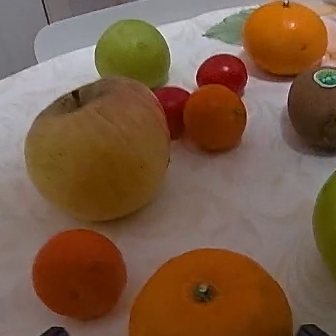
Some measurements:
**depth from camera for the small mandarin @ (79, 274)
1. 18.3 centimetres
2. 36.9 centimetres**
1.

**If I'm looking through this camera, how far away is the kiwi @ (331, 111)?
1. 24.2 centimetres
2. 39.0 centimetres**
1.

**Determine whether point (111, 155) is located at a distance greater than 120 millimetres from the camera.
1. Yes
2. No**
1.

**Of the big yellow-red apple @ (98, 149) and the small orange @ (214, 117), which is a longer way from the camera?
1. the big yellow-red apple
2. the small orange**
2.

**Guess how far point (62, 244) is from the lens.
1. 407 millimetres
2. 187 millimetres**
2.

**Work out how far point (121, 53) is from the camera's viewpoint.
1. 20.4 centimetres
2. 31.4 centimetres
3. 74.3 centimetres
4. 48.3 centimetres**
2.

